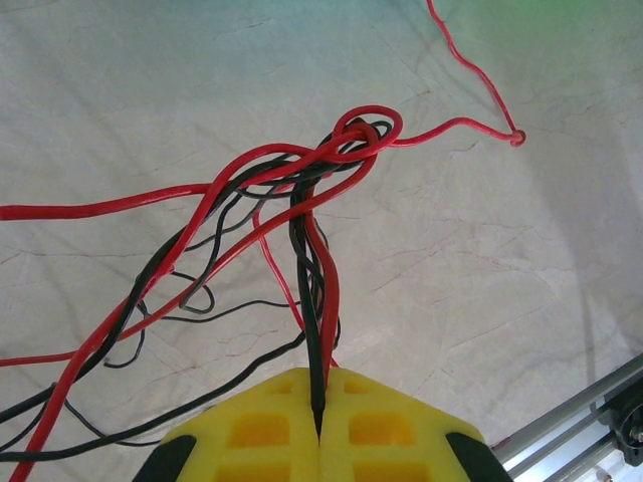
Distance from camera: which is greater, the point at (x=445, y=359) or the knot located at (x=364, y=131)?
point at (x=445, y=359)

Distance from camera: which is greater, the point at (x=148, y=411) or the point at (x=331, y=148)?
point at (x=148, y=411)

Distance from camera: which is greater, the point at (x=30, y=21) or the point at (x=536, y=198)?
point at (x=536, y=198)

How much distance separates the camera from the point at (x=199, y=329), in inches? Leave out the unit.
8.7

